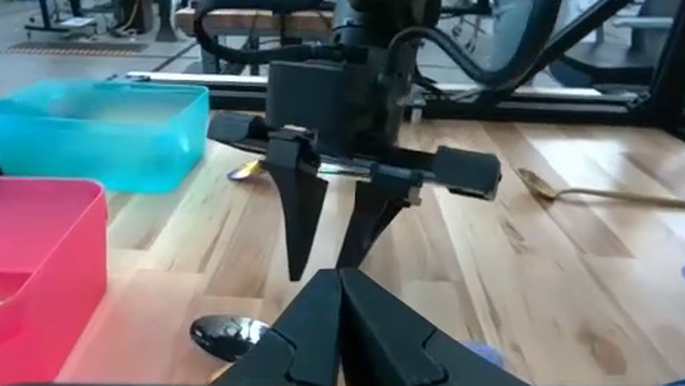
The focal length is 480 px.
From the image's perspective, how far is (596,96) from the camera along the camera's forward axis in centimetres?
68.6

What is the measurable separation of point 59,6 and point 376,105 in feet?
20.25

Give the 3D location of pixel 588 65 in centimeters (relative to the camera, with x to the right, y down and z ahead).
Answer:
(111.6, -58.0, 230.9)

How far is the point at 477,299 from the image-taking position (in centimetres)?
31.1

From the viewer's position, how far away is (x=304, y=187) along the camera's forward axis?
29.9 centimetres

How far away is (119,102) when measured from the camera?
1.653ft

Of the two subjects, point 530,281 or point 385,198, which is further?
point 530,281

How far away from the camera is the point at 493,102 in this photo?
0.63 metres

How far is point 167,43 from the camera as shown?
4.74 metres

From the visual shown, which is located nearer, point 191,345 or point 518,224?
point 191,345

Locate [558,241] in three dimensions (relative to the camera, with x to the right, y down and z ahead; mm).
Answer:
(164, 38, 381)

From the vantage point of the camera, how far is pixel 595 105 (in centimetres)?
65.1

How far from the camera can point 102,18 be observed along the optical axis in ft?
16.75

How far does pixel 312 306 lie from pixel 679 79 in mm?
680

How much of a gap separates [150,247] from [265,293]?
4.01 inches

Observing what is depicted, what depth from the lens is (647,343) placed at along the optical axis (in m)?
0.29

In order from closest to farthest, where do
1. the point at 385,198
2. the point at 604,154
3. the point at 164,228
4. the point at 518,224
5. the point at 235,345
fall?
the point at 235,345 < the point at 385,198 < the point at 164,228 < the point at 518,224 < the point at 604,154

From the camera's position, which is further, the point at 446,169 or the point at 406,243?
the point at 406,243

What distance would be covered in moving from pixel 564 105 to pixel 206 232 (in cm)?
50.5

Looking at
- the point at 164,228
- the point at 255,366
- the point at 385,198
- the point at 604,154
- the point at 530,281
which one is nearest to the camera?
the point at 255,366

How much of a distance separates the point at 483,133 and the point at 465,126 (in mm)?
27

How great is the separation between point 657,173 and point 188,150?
1.531ft

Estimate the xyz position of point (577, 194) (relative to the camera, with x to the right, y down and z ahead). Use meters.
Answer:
(0.214, 0.002, 0.459)
